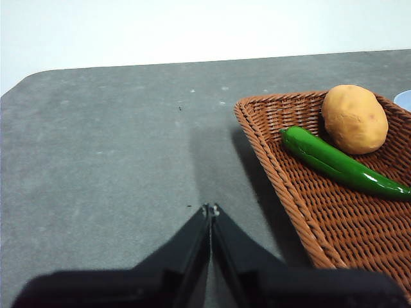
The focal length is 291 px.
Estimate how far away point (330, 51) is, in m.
0.779
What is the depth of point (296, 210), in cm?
20.8
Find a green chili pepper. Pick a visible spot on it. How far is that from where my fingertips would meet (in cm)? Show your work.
Where the fingertips would meet: pixel (212, 224), depth ≈ 12.3 cm
Green chili pepper: pixel (340, 163), depth ≈ 30.2 cm
Ahead = object depth − fingertip depth = 30.2 − 12.3 = 17.9 cm
Right of the fingertips ≈ 13.3 cm
Down from the fingertips ≈ -2.0 cm
Straight-line distance = √(ahead² + right² + down²) = √(17.9² + 13.3² + (-2.0)²) = 22.4 cm
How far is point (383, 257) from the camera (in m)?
0.235
